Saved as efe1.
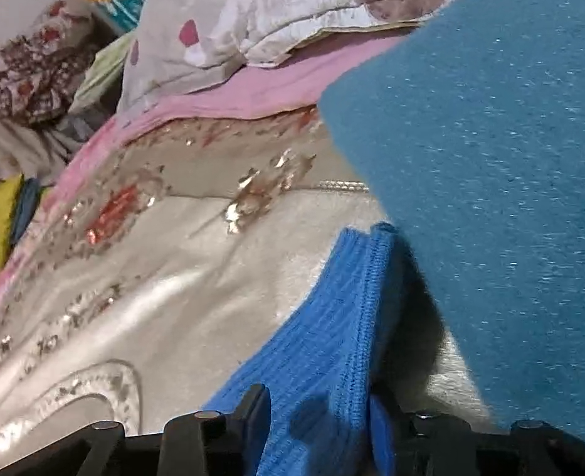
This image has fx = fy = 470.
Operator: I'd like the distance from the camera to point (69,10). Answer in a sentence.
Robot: That's 59.5 inches.
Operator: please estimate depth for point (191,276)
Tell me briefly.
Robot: Looks like 12.5 inches.
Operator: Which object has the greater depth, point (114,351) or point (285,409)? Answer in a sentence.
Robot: The farther one is point (114,351).
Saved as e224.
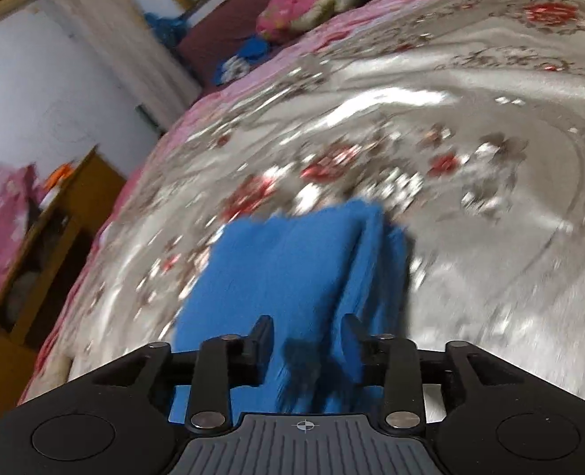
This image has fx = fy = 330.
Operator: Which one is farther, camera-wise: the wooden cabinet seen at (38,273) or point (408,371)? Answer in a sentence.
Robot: I'd go with the wooden cabinet seen at (38,273).
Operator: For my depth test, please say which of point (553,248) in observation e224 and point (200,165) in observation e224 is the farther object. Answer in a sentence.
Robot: That's point (200,165) in observation e224.
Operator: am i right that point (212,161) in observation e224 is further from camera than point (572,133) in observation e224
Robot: yes
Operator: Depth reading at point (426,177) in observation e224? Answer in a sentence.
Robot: That's 11.1 inches.
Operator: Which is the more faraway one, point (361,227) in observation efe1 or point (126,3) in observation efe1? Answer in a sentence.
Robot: I think point (126,3) in observation efe1.
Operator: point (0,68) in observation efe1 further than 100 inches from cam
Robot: no
